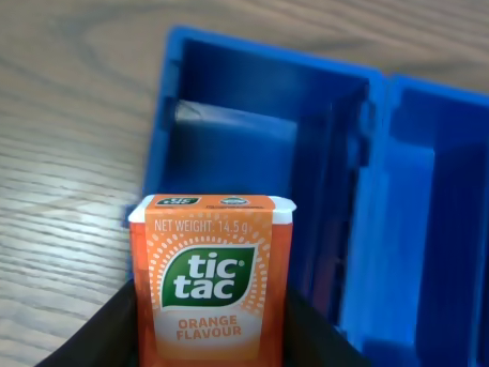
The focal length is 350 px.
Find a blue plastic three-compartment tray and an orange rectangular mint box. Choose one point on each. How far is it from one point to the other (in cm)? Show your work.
Blue plastic three-compartment tray: pixel (407, 158), depth: about 24.0 cm
Orange rectangular mint box: pixel (212, 239), depth: about 7.8 cm
Difference in the image plane: about 14.2 cm
Depth difference = 24.0 - 7.8 = 16.2 cm
Distance = sqrt(difference in the image plane^2 + depth difference^2) = sqrt(14.2^2 + 16.2^2) = 21.5 cm
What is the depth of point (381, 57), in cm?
25.8
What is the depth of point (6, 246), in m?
0.208
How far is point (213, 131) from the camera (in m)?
0.227
